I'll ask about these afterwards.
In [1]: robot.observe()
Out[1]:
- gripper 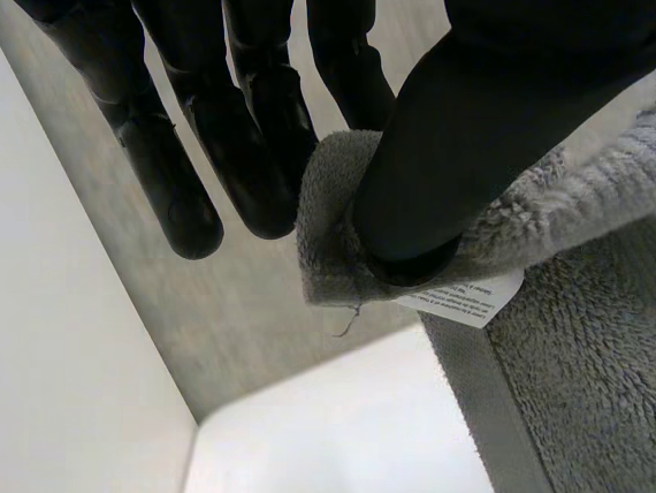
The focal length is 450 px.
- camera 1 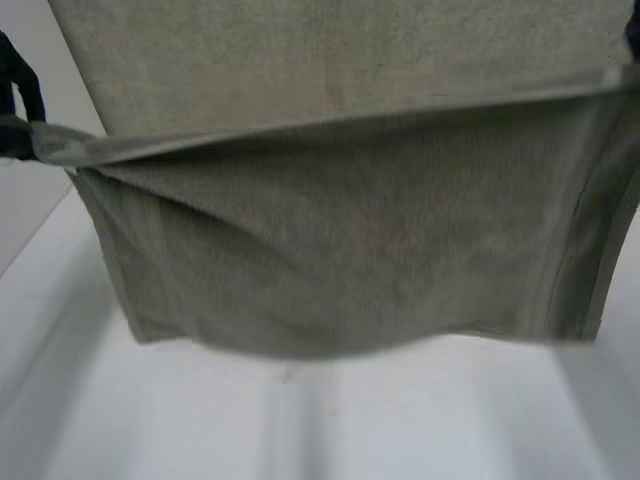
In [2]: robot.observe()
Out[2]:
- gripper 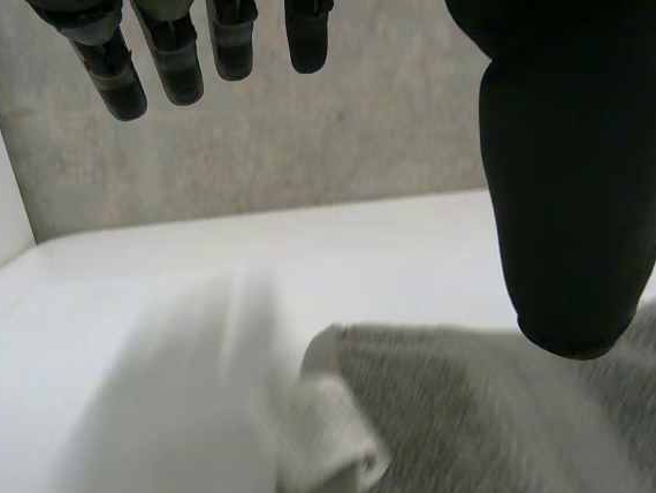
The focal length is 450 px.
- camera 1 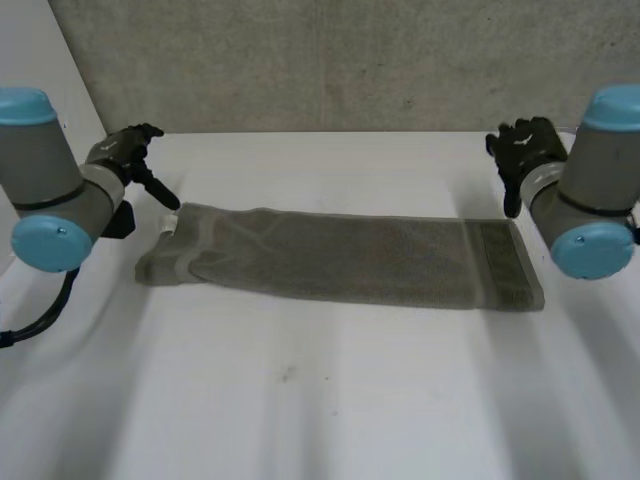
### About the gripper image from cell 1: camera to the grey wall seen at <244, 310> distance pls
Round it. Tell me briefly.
About 75 cm from the camera.

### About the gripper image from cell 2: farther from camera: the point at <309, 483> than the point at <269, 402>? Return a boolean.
false

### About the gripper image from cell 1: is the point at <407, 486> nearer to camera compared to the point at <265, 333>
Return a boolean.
true

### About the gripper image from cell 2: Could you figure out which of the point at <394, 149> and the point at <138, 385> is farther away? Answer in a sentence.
The point at <394, 149> is the more distant one.

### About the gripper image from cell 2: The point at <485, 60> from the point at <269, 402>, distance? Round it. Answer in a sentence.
I get 46 cm.

